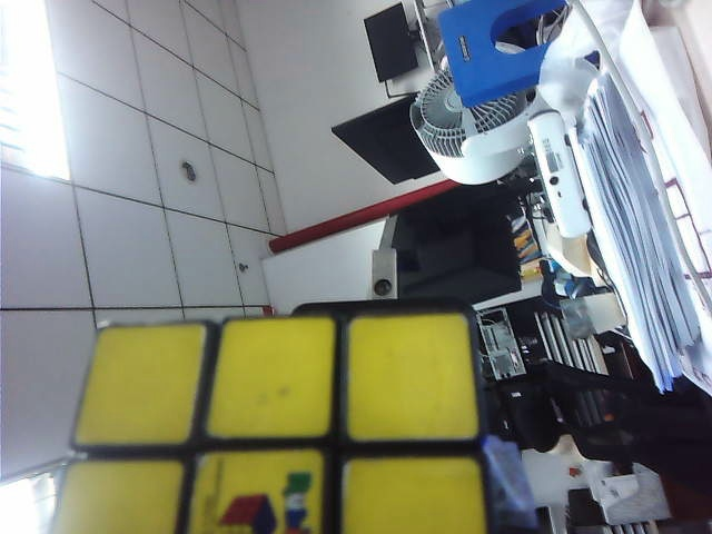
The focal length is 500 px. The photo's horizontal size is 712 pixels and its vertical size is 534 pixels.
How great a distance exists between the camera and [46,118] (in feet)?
7.509

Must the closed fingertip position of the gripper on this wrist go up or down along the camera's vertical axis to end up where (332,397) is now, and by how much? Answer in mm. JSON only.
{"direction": "up", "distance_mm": 19}

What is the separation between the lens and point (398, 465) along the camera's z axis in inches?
2.47

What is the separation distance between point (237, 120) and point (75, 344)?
2237 millimetres

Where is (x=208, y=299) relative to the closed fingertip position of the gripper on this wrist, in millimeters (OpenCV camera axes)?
(-888, 163, 2855)

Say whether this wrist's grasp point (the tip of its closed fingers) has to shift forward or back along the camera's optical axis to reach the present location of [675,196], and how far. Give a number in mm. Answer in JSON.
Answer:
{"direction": "forward", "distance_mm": 367}

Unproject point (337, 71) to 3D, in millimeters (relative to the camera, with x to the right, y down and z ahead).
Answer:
(-191, -1486, 3892)

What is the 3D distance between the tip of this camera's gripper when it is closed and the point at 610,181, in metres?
0.542

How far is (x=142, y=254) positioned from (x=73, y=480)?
2.744 m

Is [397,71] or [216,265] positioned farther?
[397,71]

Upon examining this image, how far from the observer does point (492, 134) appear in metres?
0.830

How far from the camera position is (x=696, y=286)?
0.475m

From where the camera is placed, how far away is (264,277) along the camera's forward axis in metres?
3.558

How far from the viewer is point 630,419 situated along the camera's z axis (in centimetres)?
182.2

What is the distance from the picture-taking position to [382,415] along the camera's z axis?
2.60 inches

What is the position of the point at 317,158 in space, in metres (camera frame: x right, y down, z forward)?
(-0.346, -0.824, 3.893)

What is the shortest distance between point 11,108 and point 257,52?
7.841 feet

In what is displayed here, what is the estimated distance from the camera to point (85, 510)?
0.065 metres

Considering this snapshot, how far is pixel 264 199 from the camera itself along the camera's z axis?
383.8cm

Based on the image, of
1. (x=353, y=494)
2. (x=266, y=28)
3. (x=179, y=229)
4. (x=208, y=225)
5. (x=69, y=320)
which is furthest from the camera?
(x=266, y=28)

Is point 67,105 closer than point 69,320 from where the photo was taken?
No

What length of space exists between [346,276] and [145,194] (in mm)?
1328

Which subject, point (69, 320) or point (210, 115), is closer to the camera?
point (69, 320)

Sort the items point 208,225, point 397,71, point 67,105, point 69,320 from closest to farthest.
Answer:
point 69,320 → point 67,105 → point 208,225 → point 397,71

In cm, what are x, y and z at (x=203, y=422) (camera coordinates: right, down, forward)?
(-2.2, 2.1, 6.9)

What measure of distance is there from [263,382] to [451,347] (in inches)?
1.05

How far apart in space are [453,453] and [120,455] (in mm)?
45
